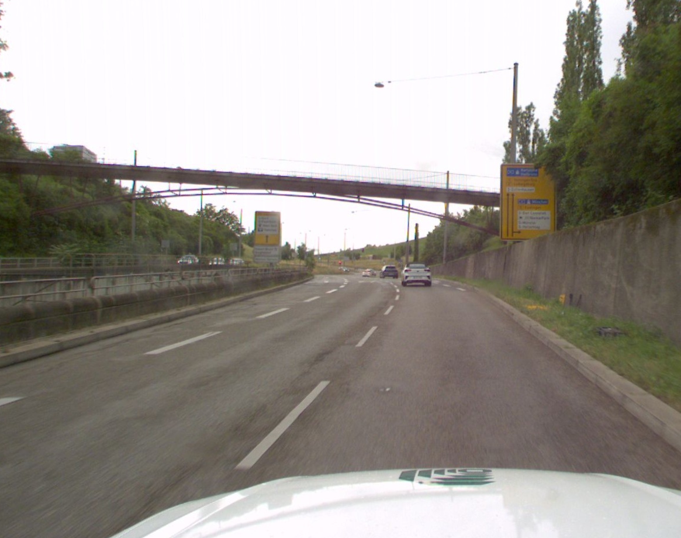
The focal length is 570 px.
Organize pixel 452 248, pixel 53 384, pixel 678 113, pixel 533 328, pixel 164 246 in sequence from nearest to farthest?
pixel 53 384, pixel 678 113, pixel 533 328, pixel 452 248, pixel 164 246

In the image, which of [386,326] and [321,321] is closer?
[386,326]

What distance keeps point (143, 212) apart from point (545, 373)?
241 ft

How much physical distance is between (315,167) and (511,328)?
32046 mm

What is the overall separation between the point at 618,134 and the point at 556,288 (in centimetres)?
533

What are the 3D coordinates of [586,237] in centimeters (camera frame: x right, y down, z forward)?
(619, -77, 1330)

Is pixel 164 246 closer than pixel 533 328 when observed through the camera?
No

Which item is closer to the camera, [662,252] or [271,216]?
[662,252]

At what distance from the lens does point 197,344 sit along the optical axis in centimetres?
1103

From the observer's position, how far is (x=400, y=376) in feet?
24.8

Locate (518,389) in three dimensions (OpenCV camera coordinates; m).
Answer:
(2.12, 1.40, 6.43)

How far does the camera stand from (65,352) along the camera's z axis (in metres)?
10.8

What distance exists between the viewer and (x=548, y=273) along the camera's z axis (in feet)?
58.0

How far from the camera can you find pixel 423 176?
4192 centimetres

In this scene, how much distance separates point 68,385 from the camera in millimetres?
7768

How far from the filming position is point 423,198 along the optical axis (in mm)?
44592

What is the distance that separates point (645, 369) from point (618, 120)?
817 centimetres

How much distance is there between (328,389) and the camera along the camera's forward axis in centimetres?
698

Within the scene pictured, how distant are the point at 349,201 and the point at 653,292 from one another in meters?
37.6

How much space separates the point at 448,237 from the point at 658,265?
53.8 metres

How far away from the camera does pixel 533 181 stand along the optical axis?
2614cm

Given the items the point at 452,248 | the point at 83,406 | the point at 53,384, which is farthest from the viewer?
the point at 452,248

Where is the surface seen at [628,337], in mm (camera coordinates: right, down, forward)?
(4480, 1047, 8154)
